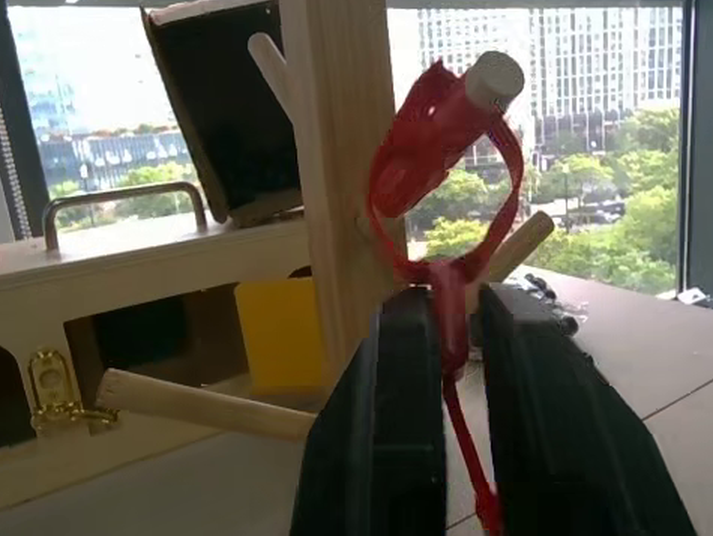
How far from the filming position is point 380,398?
6.9 centimetres

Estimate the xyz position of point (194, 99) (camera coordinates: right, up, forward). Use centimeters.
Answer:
(-12.1, 12.6, 45.1)

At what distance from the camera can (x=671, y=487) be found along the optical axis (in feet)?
0.207

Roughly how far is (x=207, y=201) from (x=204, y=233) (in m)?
0.042

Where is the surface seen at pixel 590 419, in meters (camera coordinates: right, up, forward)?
(0.027, -0.018, 0.067)

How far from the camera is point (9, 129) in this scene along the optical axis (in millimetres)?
906

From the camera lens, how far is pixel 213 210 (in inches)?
18.06

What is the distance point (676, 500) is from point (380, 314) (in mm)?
44

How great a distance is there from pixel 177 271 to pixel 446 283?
1.111 feet

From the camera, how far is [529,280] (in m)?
0.674

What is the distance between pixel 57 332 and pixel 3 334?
28 mm

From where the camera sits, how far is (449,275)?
100mm

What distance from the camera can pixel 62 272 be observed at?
1.235 ft

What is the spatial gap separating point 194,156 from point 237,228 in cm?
7.1

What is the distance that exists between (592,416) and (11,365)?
15.02 inches

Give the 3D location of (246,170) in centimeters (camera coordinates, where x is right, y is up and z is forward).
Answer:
(-8.4, 7.6, 46.4)

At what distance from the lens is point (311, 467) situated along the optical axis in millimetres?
67

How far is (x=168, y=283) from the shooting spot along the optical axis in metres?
0.408
